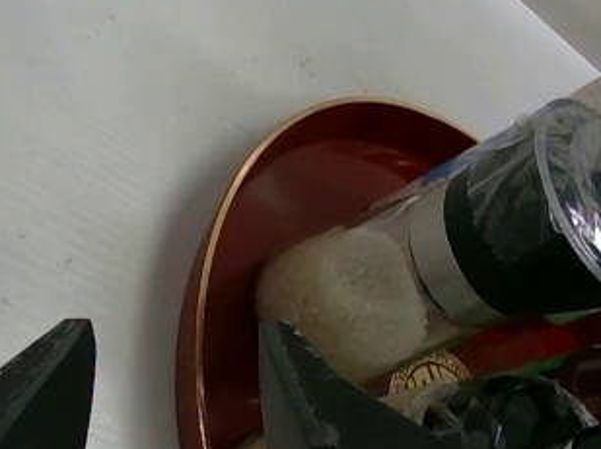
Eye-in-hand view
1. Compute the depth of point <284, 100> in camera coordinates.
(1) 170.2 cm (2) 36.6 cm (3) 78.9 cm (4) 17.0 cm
(2)
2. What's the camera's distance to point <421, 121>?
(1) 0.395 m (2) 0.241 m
(1)
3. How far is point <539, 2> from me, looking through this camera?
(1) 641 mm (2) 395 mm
(1)
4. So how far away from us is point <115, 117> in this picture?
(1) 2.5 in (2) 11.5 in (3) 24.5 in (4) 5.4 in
(2)
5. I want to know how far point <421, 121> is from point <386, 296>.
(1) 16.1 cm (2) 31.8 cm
(1)
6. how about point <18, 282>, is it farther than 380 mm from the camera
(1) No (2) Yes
(1)
